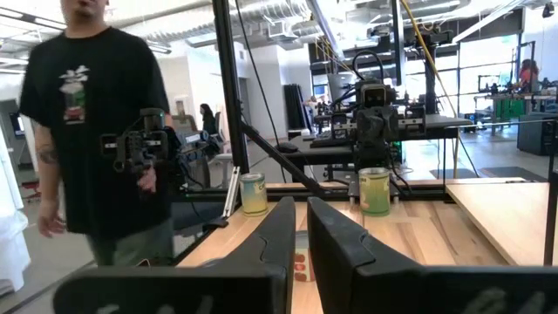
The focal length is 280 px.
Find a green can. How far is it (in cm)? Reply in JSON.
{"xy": [372, 175], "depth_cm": 62.2}
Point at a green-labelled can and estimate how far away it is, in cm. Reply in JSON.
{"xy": [253, 180], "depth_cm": 70.7}
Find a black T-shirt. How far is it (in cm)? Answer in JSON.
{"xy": [93, 79], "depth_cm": 72.0}
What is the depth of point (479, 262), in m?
0.437
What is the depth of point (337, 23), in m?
4.061
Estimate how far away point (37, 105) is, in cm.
75.6
